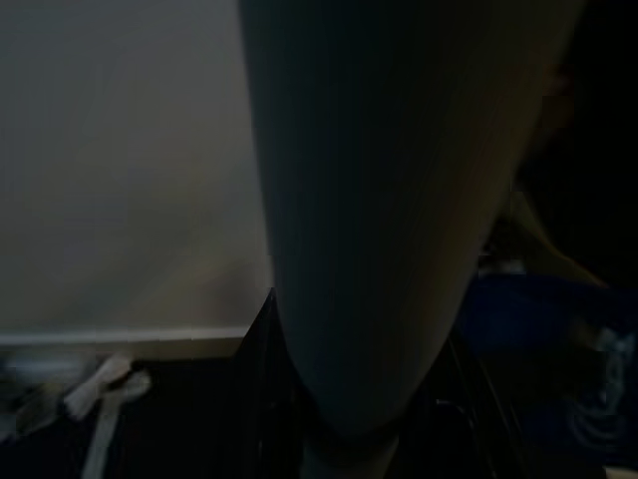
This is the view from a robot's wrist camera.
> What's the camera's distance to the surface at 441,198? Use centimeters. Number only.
5.1
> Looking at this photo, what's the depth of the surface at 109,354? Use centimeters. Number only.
65.2
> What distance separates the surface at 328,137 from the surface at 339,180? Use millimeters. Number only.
5
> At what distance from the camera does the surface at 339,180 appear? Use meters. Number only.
0.051
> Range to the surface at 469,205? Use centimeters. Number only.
5.3
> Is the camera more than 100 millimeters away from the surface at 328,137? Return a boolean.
False
